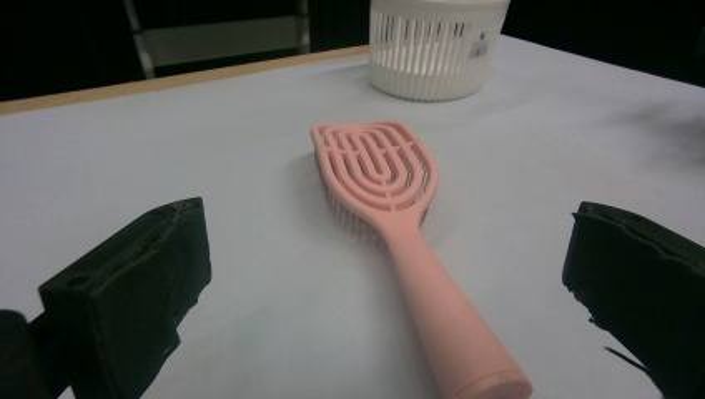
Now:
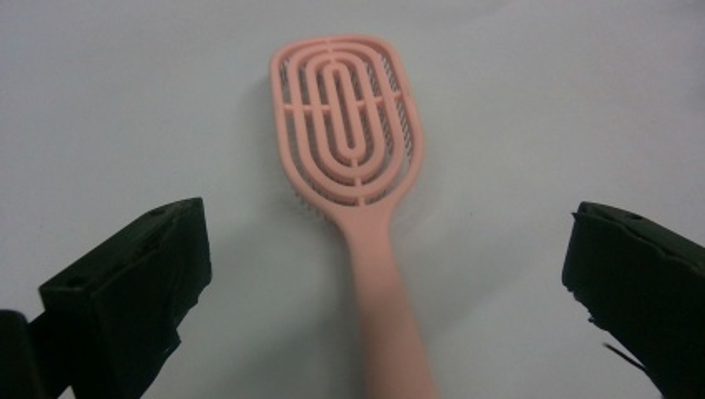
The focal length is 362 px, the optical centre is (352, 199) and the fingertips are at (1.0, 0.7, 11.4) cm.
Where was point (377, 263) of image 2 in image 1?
[415, 246]
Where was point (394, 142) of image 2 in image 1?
[414, 171]
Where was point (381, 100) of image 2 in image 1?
[399, 148]
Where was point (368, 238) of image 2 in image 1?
[403, 232]
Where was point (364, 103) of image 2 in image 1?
[386, 150]
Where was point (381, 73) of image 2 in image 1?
[397, 135]
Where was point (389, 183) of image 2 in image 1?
[414, 196]
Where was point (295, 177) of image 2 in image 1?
[338, 188]
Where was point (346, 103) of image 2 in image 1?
[372, 151]
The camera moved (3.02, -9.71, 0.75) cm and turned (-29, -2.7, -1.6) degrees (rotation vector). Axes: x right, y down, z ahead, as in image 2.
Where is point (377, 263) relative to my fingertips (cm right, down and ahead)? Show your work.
Same point in image 1: (415, 246)
Lens distortion: small
Corrected for the turn = (415, 246) rotated by (29, 2.7, 1.6) degrees = (439, 57)
Disparity in y = 57 − 263 = -206 px
Pixels from centre = 57 − 199 = -142 px
Depth = (focal length × move down − pixels from centre × move ahead) ÷ disparity = (362 × (-9.71) − (-142) × 0.75) ÷ (-206) = (-3515.02 − (-106.5)) ÷ (-206) = -3408.52 ÷ (-206) = 16.5 cm
Right of the camera = (x − centre x) × depth ÷ focal length = (377 − 352) × 16.5 ÷ 362 = 1.1 cm
Down from the camera = (y − centre y) × depth ÷ focal length = (263 − 199) × 16.5 ÷ 362 = 2.9 cm
Offset = (right, down, depth) − fingertips = (1.1, 2.9, 16.5) − (1.0, 0.7, 11.4) = (0.1, 2.2, 5.1) cm
Between the fingers? no
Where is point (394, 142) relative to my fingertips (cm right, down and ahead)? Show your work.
Same point in image 1: (414, 171)
Lens distortion: small
Corrected for the turn = (414, 171) rotated by (29, 2.7, 1.6) degrees = (450, -39)
Disparity in y = -39 − 142 = -181 px
Pixels from centre = -39 − 199 = -238 px
Depth = (focal length × move down − pixels from centre × move ahead) ÷ disparity = (362 × (-9.71) − (-238) × 0.75) ÷ (-181) = (-3515.02 − (-178.5)) ÷ (-181) = -3336.52 ÷ (-181) = 18.4 cm
Right of the camera = (x − centre x) × depth ÷ focal length = (394 − 352) × 18.4 ÷ 362 = 2.1 cm
Down from the camera = (y − centre y) × depth ÷ focal length = (142 − 199) × 18.4 ÷ 362 = -2.9 cm
Offset = (right, down, depth) − fingertips = (2.1, -2.9, 18.4) − (1.0, 0.7, 11.4) = (1.1, -3.6, 7.0) cm
Between the fingers? no
